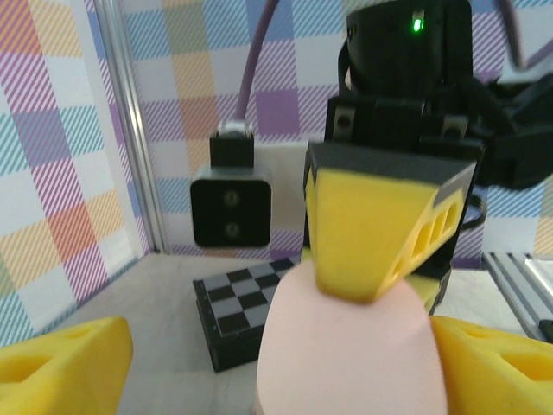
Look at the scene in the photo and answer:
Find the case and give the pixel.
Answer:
(350, 346)

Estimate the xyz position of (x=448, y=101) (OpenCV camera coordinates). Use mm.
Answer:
(114, -69, 218)

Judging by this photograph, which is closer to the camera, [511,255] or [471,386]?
[471,386]

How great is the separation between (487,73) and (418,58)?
1.577ft

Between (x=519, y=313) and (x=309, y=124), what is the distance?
0.47 m

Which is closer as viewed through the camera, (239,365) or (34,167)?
(239,365)

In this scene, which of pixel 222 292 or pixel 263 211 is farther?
pixel 222 292

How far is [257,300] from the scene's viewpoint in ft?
1.68

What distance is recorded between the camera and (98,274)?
27.27 inches

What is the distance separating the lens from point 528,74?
23.3 cm

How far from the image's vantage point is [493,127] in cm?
20.7

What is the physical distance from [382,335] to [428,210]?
0.115ft

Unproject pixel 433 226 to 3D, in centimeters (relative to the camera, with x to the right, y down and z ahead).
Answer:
(4.7, 0.5, 9.8)

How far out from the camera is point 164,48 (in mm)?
704

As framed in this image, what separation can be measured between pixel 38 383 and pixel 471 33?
0.834 feet

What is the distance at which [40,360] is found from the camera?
0.233 feet

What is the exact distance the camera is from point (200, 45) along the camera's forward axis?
682 mm

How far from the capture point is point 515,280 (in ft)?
1.86
